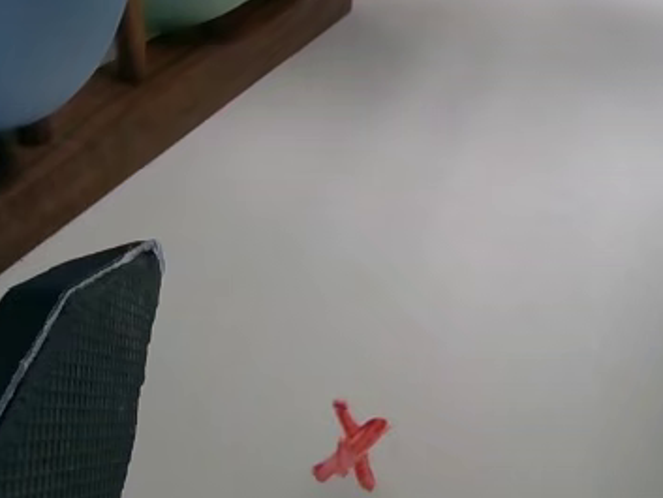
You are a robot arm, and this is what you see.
distance camera to the spot at pixel (284,485) (m)	0.140
distance camera to the spot at pixel (27,258) (m)	0.177
distance camera to the spot at pixel (571,61) (m)	0.285
